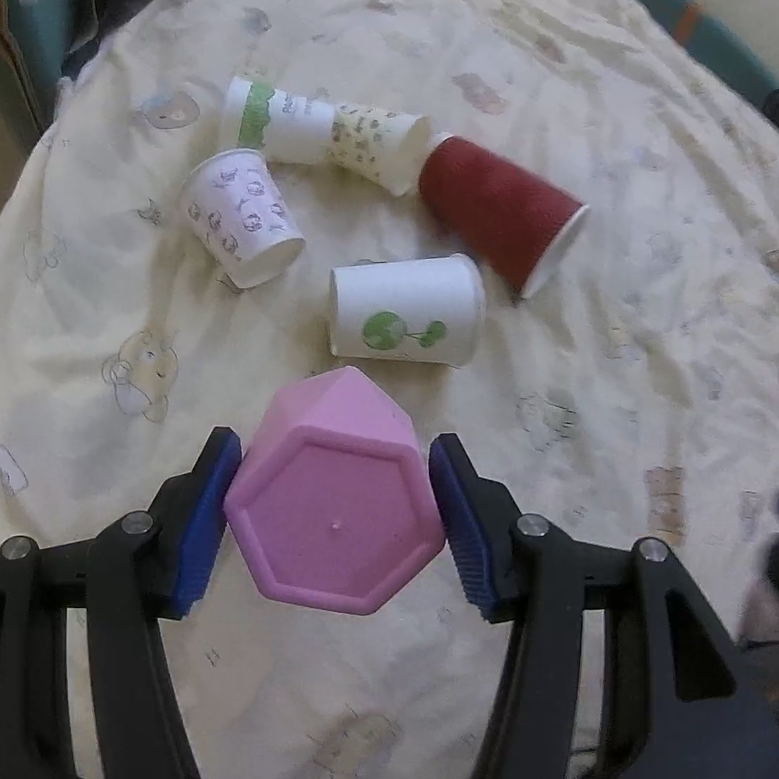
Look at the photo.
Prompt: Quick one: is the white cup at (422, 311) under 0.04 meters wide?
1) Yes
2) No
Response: 2

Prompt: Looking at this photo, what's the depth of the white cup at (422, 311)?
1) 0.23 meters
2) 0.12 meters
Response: 1

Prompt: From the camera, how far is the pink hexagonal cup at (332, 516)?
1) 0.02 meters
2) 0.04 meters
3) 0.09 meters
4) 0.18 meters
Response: 3

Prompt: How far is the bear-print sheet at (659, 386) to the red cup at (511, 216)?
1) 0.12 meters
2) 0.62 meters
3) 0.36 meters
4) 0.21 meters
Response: 4

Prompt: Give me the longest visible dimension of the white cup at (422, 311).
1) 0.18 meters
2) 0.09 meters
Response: 2

